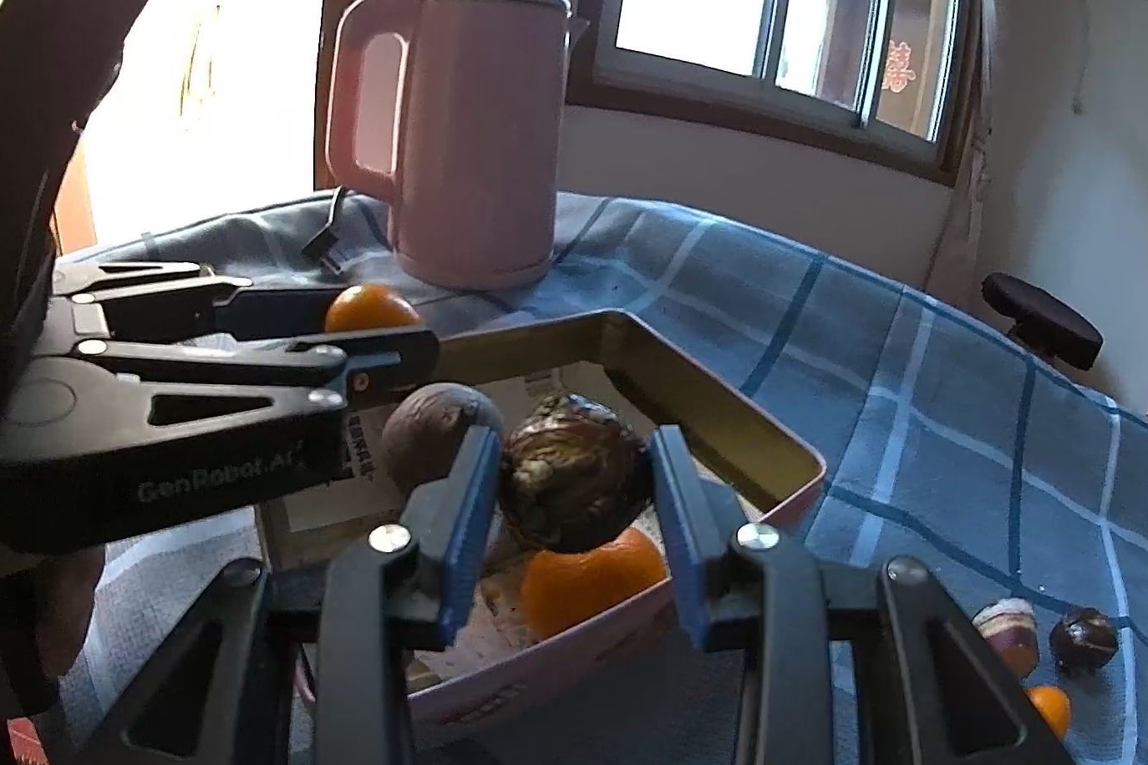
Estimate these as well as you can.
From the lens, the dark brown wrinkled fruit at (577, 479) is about 11.0 centimetres away.
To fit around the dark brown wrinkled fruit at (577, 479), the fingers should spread 3.7 centimetres.
